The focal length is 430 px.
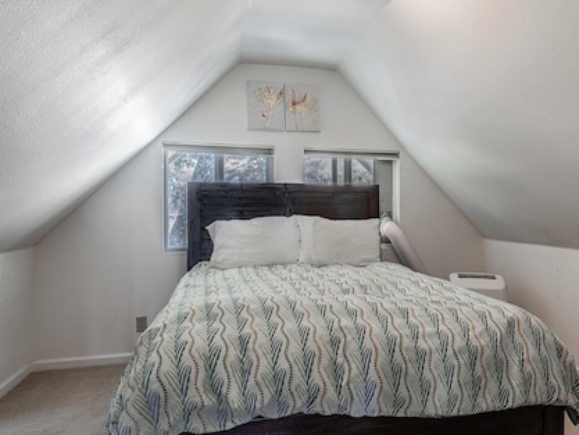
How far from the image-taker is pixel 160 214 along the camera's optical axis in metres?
3.50

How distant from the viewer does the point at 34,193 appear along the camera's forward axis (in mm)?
2341

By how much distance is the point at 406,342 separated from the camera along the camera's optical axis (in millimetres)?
1459

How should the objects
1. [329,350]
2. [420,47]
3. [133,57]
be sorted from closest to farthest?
[329,350] → [133,57] → [420,47]

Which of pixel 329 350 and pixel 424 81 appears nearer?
pixel 329 350

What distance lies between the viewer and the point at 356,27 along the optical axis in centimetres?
279

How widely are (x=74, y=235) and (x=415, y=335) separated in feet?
9.16

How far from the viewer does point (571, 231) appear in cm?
260

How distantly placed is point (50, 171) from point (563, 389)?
244cm

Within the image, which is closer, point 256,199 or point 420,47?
point 420,47

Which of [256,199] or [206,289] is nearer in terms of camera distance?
[206,289]

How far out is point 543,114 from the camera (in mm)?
2006

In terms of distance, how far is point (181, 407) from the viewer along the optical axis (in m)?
1.33

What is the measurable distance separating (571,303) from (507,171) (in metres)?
1.06

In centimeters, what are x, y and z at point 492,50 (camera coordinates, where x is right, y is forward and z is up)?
(98, 198, 80)

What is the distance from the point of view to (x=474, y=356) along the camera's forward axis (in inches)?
57.2

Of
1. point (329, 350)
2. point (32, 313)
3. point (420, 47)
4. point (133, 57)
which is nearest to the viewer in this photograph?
point (329, 350)

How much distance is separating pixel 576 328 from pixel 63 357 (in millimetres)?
3655

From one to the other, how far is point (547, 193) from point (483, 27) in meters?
1.16

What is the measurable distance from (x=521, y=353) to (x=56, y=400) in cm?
264

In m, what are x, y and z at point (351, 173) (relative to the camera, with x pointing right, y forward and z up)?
(0.58, 3.88, 0.40)

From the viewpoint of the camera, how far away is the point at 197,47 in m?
2.49

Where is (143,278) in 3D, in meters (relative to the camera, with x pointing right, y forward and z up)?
(-1.08, 3.47, -0.47)
